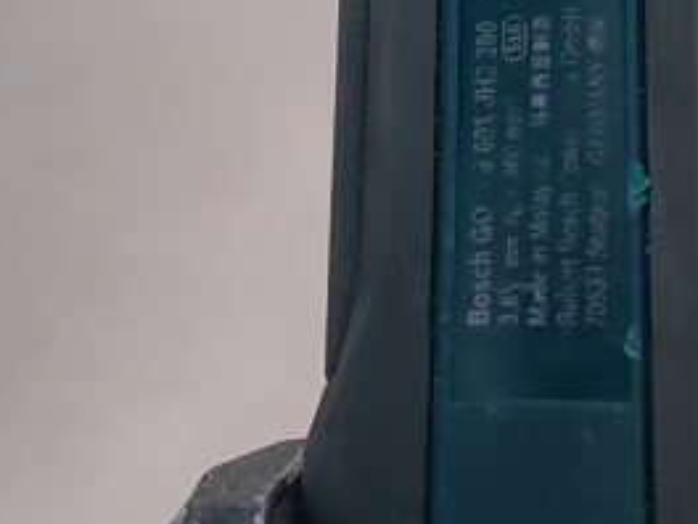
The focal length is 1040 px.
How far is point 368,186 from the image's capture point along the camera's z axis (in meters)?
0.081

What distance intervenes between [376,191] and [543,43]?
1.7 cm

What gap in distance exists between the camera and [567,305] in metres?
0.073

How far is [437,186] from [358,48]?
0.052 feet

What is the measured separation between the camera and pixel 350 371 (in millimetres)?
77

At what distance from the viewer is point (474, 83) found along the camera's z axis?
0.079 m

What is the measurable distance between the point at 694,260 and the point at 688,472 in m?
0.015

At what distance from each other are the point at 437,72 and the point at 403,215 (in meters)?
0.011

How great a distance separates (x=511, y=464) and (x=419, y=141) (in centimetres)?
2.5

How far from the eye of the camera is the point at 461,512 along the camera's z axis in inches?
2.77

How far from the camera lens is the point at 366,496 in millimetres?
74

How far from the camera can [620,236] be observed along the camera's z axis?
0.074 meters

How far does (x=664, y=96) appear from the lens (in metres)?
0.077

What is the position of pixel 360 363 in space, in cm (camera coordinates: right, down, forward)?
(0.1, 0.8, 7.7)

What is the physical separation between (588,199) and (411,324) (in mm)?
16

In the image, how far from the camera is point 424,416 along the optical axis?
0.073m

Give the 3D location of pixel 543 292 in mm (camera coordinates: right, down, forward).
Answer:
(14, 2, 73)

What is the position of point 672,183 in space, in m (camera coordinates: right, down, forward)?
(0.024, -0.006, 0.075)
